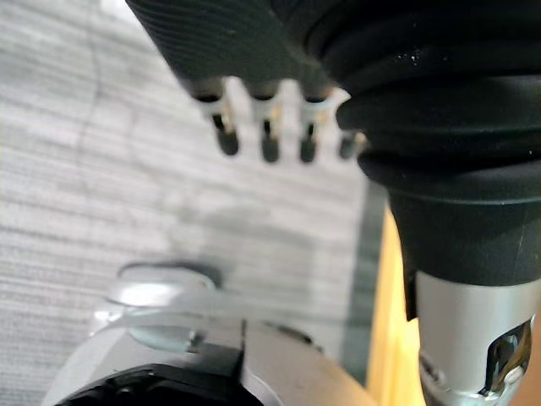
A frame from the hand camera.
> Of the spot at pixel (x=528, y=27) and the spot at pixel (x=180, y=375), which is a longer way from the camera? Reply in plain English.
Of the spot at pixel (x=528, y=27) and the spot at pixel (x=180, y=375), the more distant from the viewpoint is the spot at pixel (x=180, y=375).
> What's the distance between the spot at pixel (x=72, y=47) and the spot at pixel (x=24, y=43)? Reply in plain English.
The actual distance between the spot at pixel (x=72, y=47) and the spot at pixel (x=24, y=43) is close to 85 mm.
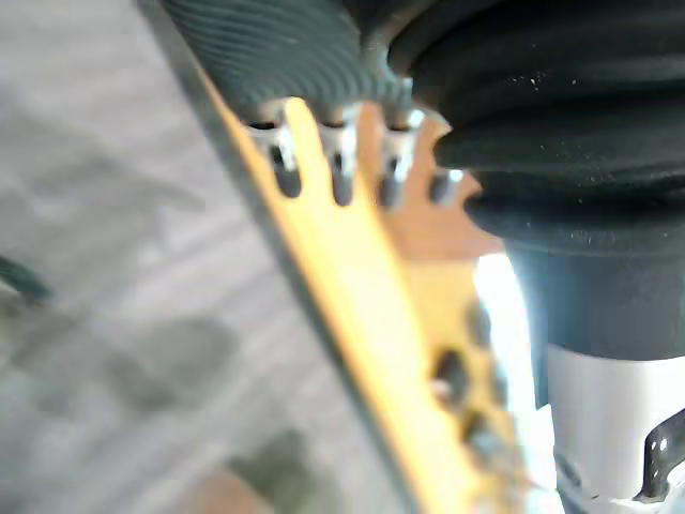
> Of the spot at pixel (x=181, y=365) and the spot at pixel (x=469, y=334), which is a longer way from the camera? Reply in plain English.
Of the spot at pixel (x=181, y=365) and the spot at pixel (x=469, y=334), the more distant from the viewpoint is the spot at pixel (x=469, y=334).
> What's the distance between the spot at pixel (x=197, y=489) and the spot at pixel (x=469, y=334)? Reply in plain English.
The actual distance between the spot at pixel (x=197, y=489) and the spot at pixel (x=469, y=334) is close to 652 mm.
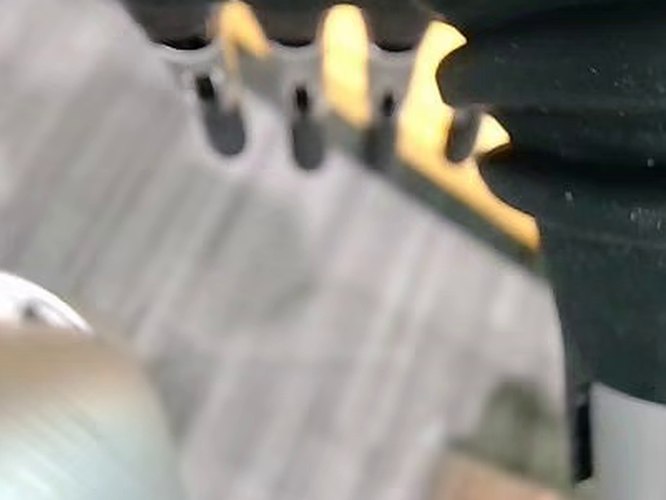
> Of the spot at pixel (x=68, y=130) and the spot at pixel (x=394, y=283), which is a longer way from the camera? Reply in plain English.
Of the spot at pixel (x=68, y=130) and the spot at pixel (x=394, y=283), the more distant from the viewpoint is the spot at pixel (x=394, y=283).
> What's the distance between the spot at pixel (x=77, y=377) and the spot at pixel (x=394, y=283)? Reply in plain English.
The actual distance between the spot at pixel (x=77, y=377) and the spot at pixel (x=394, y=283) is close to 538 mm.
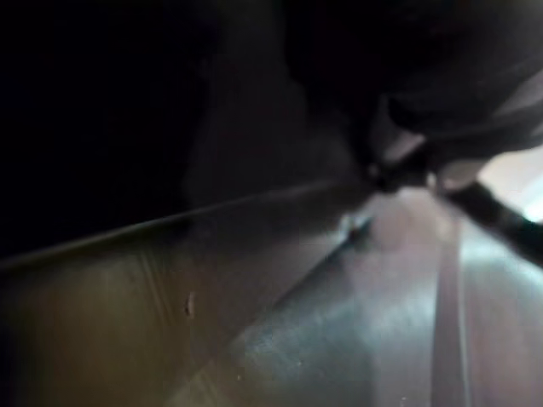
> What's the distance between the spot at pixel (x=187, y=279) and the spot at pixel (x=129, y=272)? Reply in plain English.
The actual distance between the spot at pixel (x=187, y=279) and the spot at pixel (x=129, y=272) is close to 24 mm.
